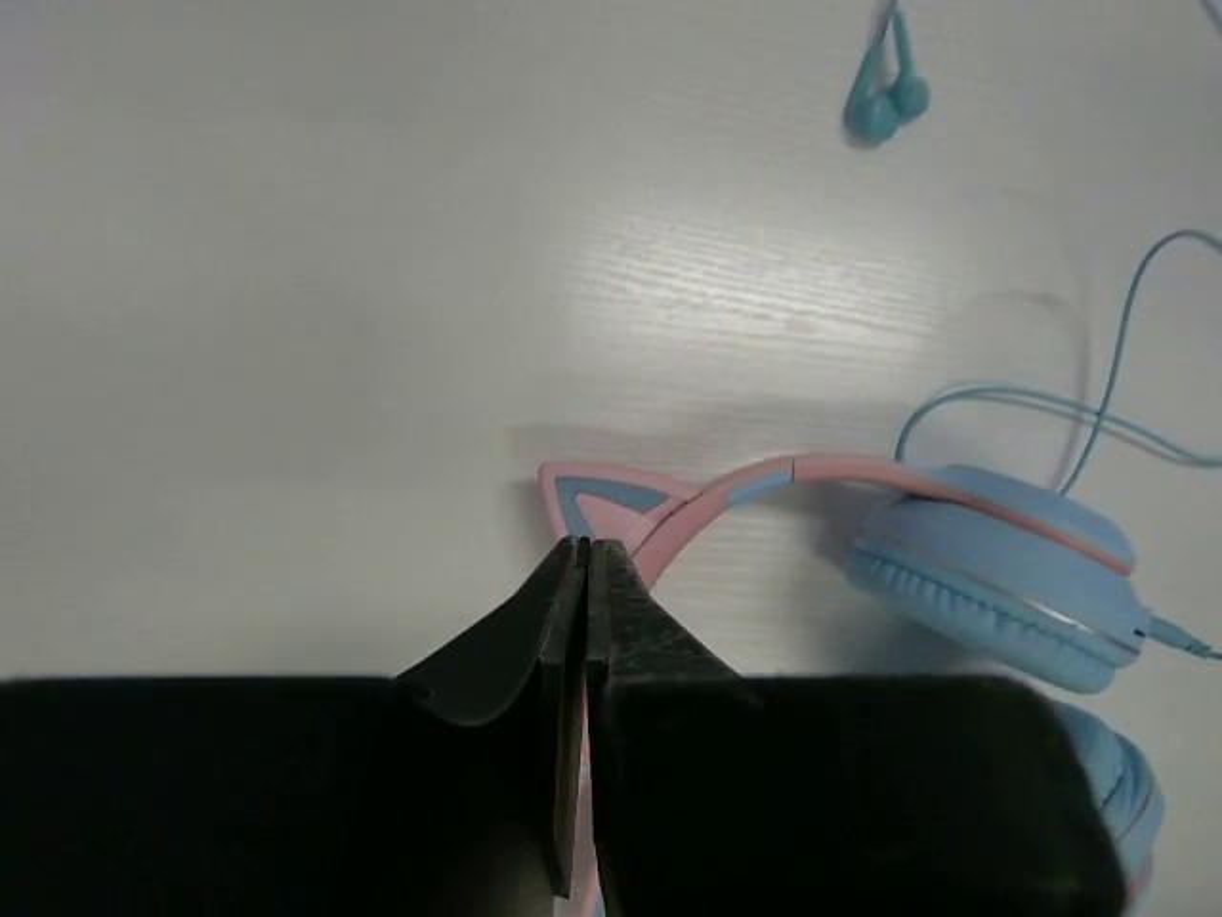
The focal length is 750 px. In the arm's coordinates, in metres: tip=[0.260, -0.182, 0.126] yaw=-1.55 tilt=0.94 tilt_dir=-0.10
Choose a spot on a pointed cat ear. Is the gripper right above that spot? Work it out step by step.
Pointed cat ear: pixel (596, 501)
Going straight down, the gripper lands at: (546, 528)
Gap right in the image ≈ 0.013 m
Gap up in the image ≈ 0.010 m
Image right, in the arm's axes = (cos(yaw), sin(yaw)) = (cos(-1.55), sin(-1.55)) = (0.021, -1.000)
Image up, in the arm's axes = (-sin(yaw), cos(yaw)) = (1.000, 0.021)
Move = gap right × image right + gap up × image up = 0.013 × (0.021, -1.000) + 0.010 × (1.000, 0.021) = (0.010, -0.013) m
Target = tip + move = (0.260, -0.182) + (0.010, -0.013) = (0.270, -0.195) m
Distance to move = √(0.010² + (-0.013)²) = 0.016 m
Lined up (within 0.02 m)? 0.016 < 0.02, so yes
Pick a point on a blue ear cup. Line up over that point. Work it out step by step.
Blue ear cup: pixel (1012, 593)
Going straight down, the gripper lands at: (546, 528)
Gap right in the image ≈ 0.127 m
Gap up in the image ≈ -0.018 m
Image right, in the arm's axes = (cos(yaw), sin(yaw)) = (cos(-1.55), sin(-1.55)) = (0.021, -1.000)
Image up, in the arm's axes = (-sin(yaw), cos(yaw)) = (1.000, 0.021)
Move = gap right × image right + gap up × image up = 0.127 × (0.021, -1.000) + (-0.018) × (1.000, 0.021) = (-0.015, -0.127) m
Target = tip + move = (0.260, -0.182) + (-0.015, -0.127) = (0.245, -0.309) m
Distance to move = √((-0.015)² + (-0.127)²) = 0.128 m
Already lined up (within 0.02 m)? 0.128 ≥ 0.02, so no
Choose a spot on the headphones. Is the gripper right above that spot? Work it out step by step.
Headphones: pixel (875, 113)
Going straight down, the gripper lands at: (546, 528)
Gap right in the image ≈ 0.121 m
Gap up in the image ≈ 0.152 m
Image right, in the arm's axes = (cos(yaw), sin(yaw)) = (cos(-1.55), sin(-1.55)) = (0.021, -1.000)
Image up, in the arm's axes = (-sin(yaw), cos(yaw)) = (1.000, 0.021)
Move = gap right × image right + gap up × image up = 0.121 × (0.021, -1.000) + 0.152 × (1.000, 0.021) = (0.155, -0.118) m
Target = tip + move = (0.260, -0.182) + (0.155, -0.118) = (0.415, -0.300) m
Distance to move = √(0.155² + (-0.118)²) = 0.195 m
Lined up (within 0.02 m)? 0.195 ≥ 0.02, so no
